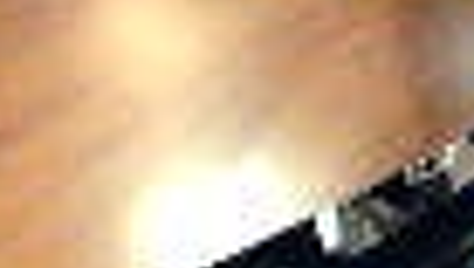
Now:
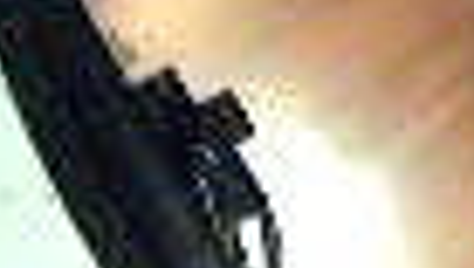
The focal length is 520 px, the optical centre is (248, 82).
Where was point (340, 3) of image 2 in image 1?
out of view
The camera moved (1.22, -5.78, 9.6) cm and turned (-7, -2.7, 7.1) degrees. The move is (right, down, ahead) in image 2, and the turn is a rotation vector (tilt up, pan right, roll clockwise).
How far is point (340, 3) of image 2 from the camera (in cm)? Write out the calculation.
In image 1: out of view, so can't triangulate
Depth by eye: about 8.2 cm
